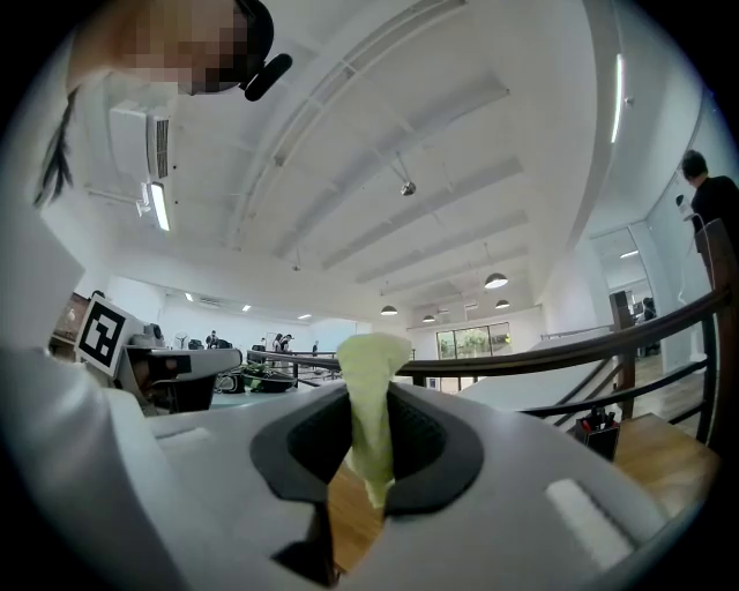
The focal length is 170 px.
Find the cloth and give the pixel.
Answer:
(371, 369)

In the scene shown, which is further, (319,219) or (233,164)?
(319,219)

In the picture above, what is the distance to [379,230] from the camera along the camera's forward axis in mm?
4194

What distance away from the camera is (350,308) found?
6.699 metres

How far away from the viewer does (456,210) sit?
3427 millimetres

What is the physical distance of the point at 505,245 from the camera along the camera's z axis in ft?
13.959

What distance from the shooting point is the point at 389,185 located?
2.931 m

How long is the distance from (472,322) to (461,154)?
613.0cm

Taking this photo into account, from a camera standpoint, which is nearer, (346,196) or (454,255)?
(346,196)

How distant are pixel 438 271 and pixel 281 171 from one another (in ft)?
18.051

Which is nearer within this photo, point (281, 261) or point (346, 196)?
point (346, 196)

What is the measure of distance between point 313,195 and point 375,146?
146.7cm

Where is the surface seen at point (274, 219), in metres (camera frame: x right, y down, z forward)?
(-2.096, -1.725, 3.483)

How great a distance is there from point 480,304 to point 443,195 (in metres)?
5.076

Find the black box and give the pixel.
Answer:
[595, 426]

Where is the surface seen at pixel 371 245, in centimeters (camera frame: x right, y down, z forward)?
(9.5, -142.5, 474.3)

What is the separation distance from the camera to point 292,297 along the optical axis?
5607 millimetres

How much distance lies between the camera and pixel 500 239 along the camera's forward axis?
4061mm

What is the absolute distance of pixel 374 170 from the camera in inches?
95.83
